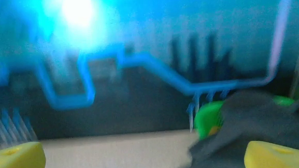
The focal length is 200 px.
- approach-axis distance from the gripper tips to the dark grey t-shirt near x=258, y=118: 23 cm
- the dark grey t-shirt near x=258, y=118 lateral side relative to the gripper: Right
